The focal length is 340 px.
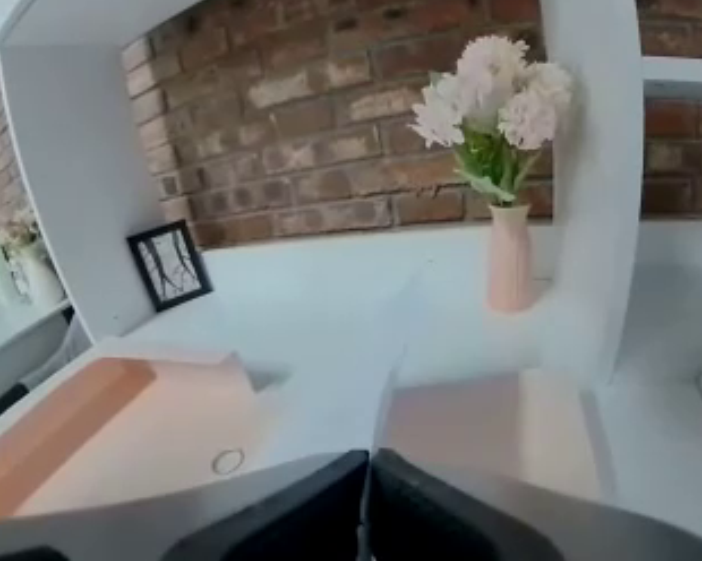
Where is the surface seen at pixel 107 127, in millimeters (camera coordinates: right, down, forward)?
(-441, -276, 529)

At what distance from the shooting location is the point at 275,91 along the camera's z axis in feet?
1.80

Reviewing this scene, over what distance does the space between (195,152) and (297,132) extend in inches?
9.42

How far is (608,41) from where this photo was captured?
173 millimetres

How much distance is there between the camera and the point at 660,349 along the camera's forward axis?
0.847 ft

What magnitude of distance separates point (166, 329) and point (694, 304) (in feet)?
2.52

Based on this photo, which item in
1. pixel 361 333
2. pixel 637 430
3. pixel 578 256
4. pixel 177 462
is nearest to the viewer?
pixel 637 430

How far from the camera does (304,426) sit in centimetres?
29.4

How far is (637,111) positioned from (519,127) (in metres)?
0.09

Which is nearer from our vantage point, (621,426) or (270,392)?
(621,426)

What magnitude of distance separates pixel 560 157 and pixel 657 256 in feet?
0.74

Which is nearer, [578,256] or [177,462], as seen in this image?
[177,462]

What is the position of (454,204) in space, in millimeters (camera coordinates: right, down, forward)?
(166, -124, 534)

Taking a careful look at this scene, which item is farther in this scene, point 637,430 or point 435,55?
point 435,55

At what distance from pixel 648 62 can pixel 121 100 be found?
764mm

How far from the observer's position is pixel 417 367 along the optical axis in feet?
1.12

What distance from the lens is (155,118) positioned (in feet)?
2.14

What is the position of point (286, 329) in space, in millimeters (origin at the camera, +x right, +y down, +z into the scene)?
(-91, 68, 476)

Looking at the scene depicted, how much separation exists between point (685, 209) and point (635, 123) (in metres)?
0.42

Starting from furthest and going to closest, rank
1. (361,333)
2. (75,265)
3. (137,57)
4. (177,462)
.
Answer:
(137,57)
(75,265)
(361,333)
(177,462)

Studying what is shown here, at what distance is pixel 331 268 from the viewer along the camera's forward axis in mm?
563

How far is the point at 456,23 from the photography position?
0.42 metres

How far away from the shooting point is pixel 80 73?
0.46 meters
